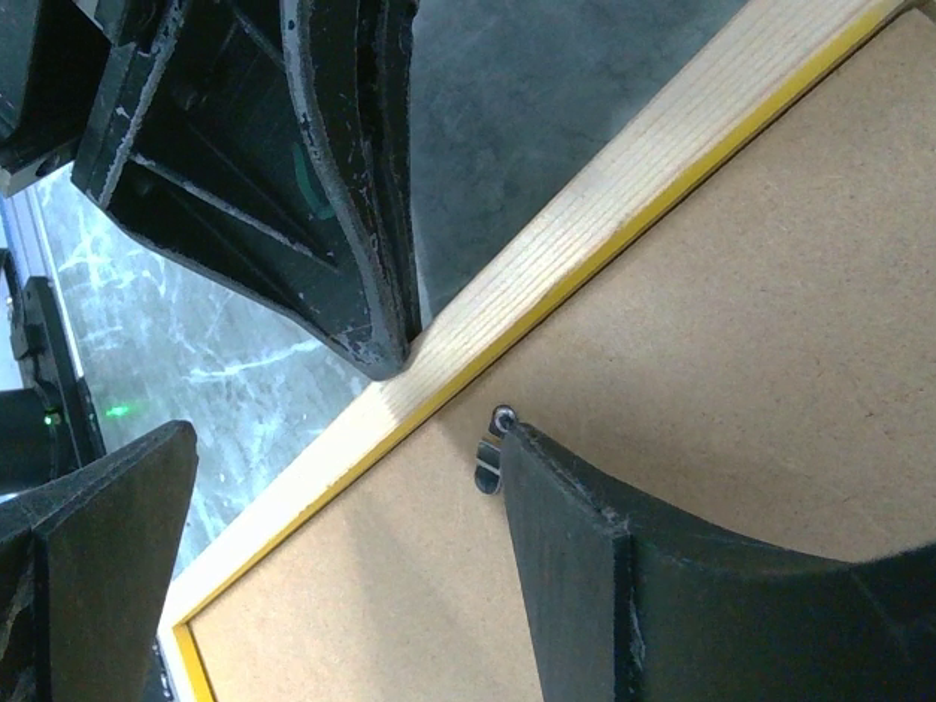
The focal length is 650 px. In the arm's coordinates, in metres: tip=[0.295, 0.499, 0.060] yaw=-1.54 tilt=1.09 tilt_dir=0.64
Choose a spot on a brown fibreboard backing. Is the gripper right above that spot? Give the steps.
Brown fibreboard backing: at (774, 299)
Going straight down, the gripper lands at: (442, 421)
Error right in the picture ≈ 0.074 m
Error up in the picture ≈ 0.031 m
Picture right, in the arm's axes = (cos(yaw), sin(yaw)) = (cos(-1.54), sin(-1.54)) = (0.031, -1.000)
Picture up, in the arm's axes = (-sin(yaw), cos(yaw)) = (1.000, 0.031)
Move = error right × picture right + error up × picture up = 0.074 × (0.031, -1.000) + 0.031 × (1.000, 0.031) = (0.033, -0.073) m
Goal = tip + move = (0.295, 0.499) + (0.033, -0.073) = (0.328, 0.426) m
Distance to move = √(0.033² + (-0.073)²) = 0.080 m
Lined up (within 0.02 m)? 0.080 ≥ 0.02, so no
